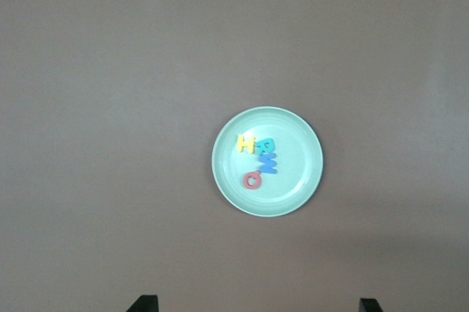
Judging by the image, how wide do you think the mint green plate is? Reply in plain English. The mint green plate has a width of 20.0 centimeters.
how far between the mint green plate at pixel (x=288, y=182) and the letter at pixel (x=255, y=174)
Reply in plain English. The distance separating the mint green plate at pixel (x=288, y=182) and the letter at pixel (x=255, y=174) is roughly 6.4 centimeters.
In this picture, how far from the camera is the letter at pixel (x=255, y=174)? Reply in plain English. The estimated depth of the letter at pixel (x=255, y=174) from the camera is 63.6 centimeters.
